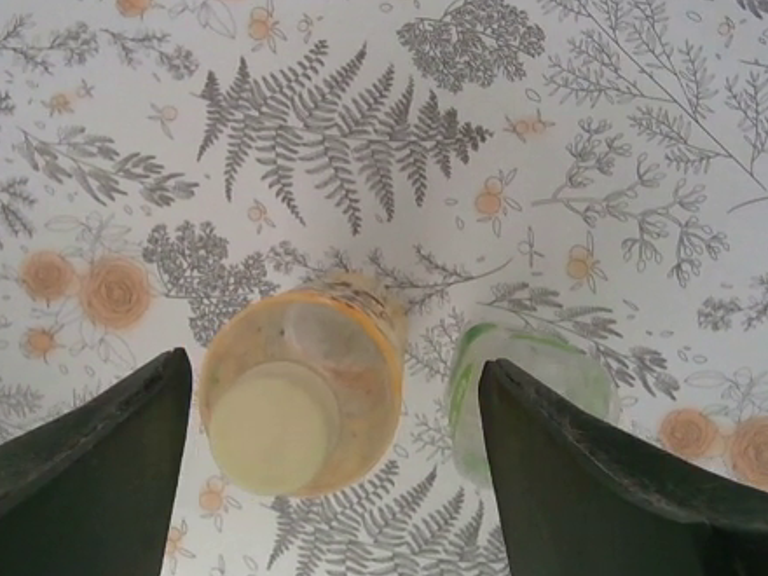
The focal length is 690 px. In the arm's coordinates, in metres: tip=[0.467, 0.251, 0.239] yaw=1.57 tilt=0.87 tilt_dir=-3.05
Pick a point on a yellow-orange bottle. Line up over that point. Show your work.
Yellow-orange bottle: pixel (299, 397)
Spot straight below the gripper: (350, 350)
Gap right in the picture ≈ -0.010 m
Gap up in the picture ≈ -0.009 m
Picture right, in the arm's axes = (cos(yaw), sin(yaw)) = (cos(1.57), sin(1.57)) = (0.001, 1.000)
Picture up, in the arm's axes = (-sin(yaw), cos(yaw)) = (-1.000, 0.001)
Move = gap right × picture right + gap up × picture up = -0.010 × (0.001, 1.000) + (-0.009) × (-1.000, 0.001) = (0.009, -0.010) m
Goal = tip + move = (0.467, 0.251) + (0.009, -0.010) = (0.476, 0.241) m
Length of the move = √(0.009² + (-0.010)²) = 0.013 m
Lined up before the move (within 0.02 m)? 0.013 < 0.02, so yes
